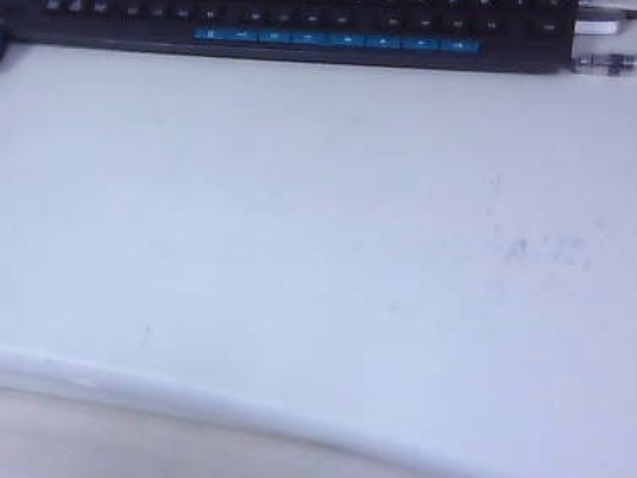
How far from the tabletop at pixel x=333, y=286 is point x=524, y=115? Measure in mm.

169 mm.

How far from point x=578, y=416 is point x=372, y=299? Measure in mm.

100 mm.

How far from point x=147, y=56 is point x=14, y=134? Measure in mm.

111 mm.

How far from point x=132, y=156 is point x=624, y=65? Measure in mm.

295 mm.

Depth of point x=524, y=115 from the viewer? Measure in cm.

45.8 cm.

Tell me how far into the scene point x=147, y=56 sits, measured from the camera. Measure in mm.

534 mm.

